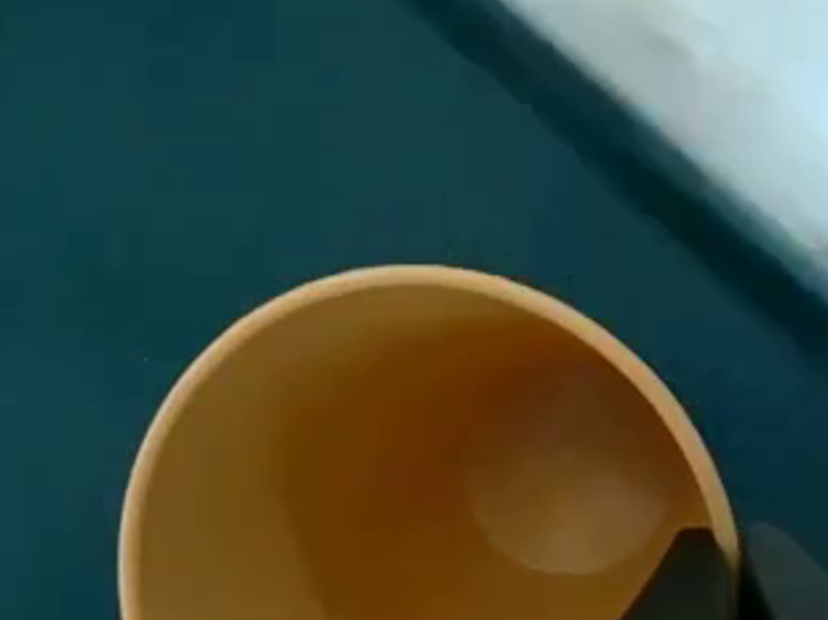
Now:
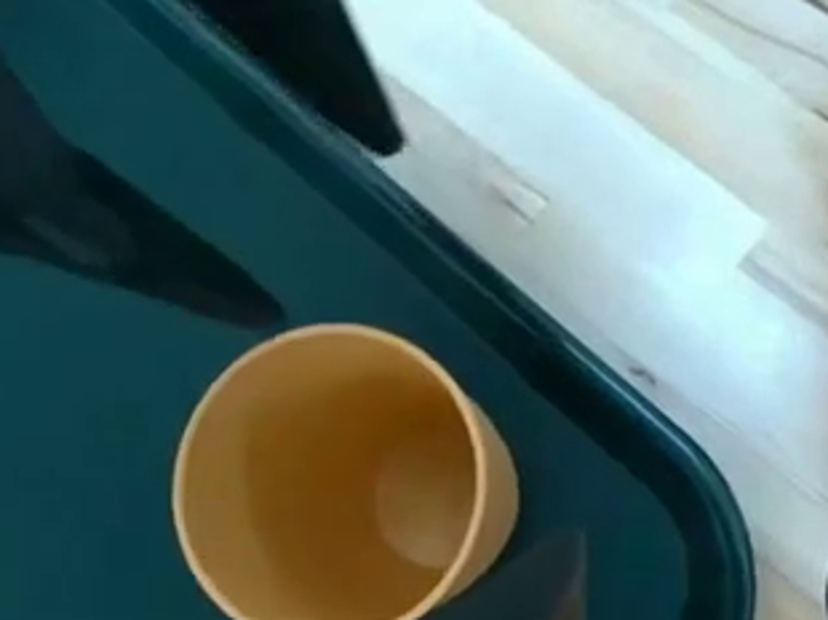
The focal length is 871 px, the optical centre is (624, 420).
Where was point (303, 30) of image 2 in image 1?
moved
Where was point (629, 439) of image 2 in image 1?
[820, 328]
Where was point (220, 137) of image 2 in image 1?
out of view
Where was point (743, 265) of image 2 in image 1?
out of view
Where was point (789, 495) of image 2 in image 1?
out of view
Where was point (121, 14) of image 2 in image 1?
out of view
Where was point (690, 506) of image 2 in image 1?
out of view
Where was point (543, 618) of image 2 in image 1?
on the gripper
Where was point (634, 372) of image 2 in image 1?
out of view
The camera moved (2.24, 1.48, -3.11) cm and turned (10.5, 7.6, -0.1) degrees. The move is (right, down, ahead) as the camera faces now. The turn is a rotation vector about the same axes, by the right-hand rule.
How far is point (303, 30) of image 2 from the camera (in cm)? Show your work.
Match in image 1: it moved, so can't triangulate
Depth ≈ 19.6 cm
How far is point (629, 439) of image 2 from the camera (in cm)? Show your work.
Match in image 1: (820, 328)
Lens distortion: small
Corrected for the turn = (820, 328) rotated by (-10.5, -7.6, 0.1) degrees = (701, 489)
Shift in x = 701 − 629 = 72 px
Pixels from centre = 701 − 624 = 77 px
Depth = (focal length × move right − pixels from centre × move ahead) ÷ shift = (871 × 2.24 − 77 × (-3.11)) ÷ 72 = (1951.04 − (-239.47)) ÷ 72 = 2190.51 ÷ 72 = 30.4 cm
